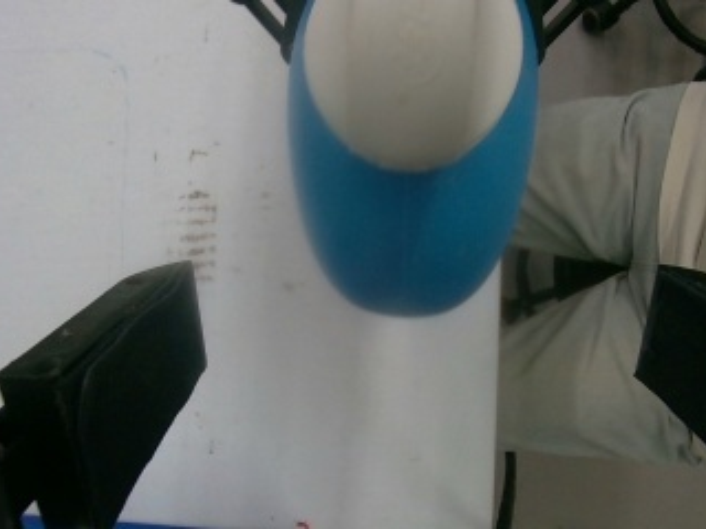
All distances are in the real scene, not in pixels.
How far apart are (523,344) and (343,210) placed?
476mm

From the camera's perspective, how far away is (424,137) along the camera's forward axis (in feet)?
0.25

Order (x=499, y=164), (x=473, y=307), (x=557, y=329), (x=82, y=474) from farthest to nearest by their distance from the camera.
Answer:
(x=557, y=329) > (x=473, y=307) > (x=499, y=164) > (x=82, y=474)

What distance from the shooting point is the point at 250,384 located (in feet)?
1.25

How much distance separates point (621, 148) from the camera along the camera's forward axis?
1.542ft

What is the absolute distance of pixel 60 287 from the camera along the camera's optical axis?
39.6 cm

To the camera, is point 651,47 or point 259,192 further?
point 651,47

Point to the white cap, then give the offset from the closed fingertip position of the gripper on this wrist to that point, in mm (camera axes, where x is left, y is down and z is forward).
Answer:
(411, 69), offset (5, -38, -39)

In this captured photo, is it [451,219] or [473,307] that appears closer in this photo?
[451,219]

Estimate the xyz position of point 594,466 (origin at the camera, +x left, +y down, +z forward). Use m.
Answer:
(-0.501, 0.418, 0.965)

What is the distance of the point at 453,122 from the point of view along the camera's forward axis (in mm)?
75

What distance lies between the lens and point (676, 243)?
44.3 centimetres

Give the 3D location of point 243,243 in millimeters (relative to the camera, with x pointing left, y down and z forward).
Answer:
(86, -17, 383)

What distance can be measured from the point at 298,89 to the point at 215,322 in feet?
1.06

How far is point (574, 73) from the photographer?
3.273 feet

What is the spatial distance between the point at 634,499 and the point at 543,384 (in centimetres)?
70.4

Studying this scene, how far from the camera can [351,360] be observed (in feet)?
1.23

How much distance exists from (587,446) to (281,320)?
35.8cm
